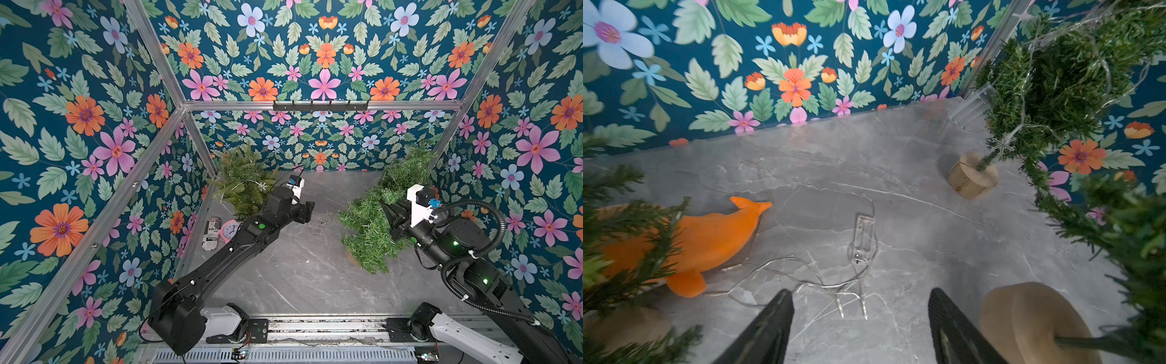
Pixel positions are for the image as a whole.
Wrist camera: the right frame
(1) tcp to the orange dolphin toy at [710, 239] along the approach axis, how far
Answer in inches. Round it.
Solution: 6
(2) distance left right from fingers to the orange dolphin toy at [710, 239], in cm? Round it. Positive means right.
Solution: -21
